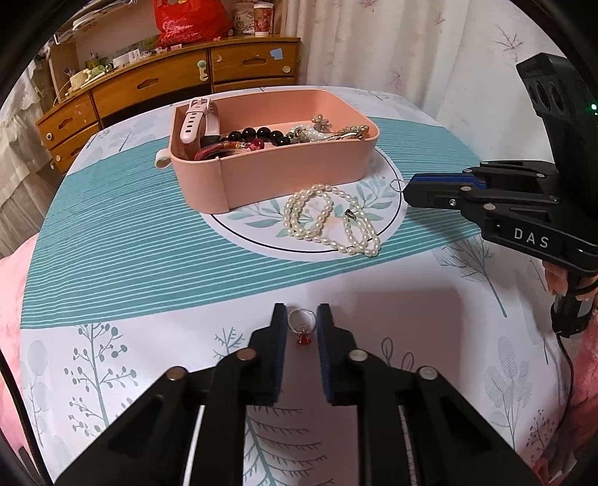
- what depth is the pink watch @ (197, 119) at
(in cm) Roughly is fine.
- 16 cm
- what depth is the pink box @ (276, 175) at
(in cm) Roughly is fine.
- 16 cm
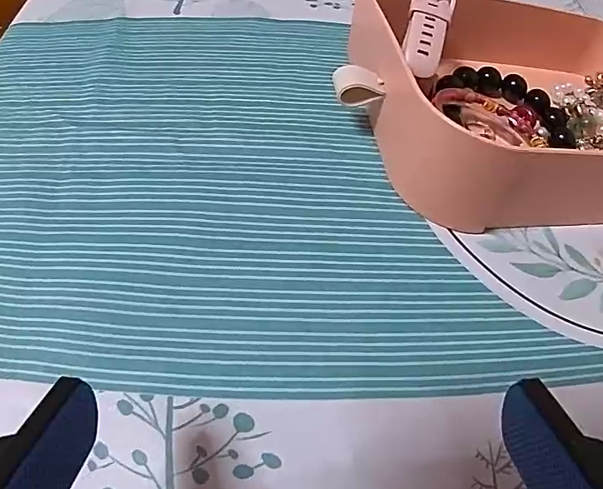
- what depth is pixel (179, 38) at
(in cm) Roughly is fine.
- 27 cm
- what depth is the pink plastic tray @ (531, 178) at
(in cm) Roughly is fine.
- 18 cm
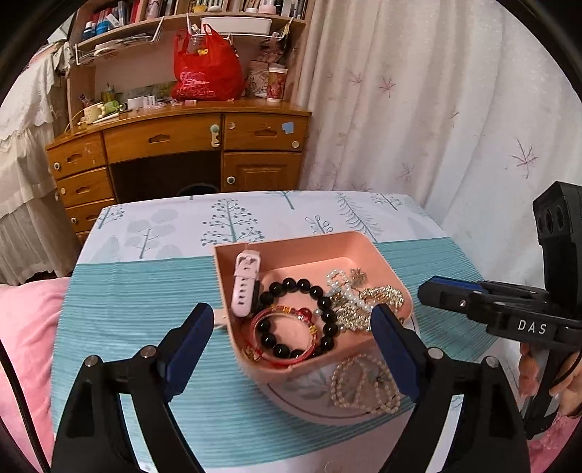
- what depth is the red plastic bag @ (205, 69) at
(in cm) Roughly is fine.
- 63 cm
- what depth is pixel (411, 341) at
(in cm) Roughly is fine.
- 8 cm
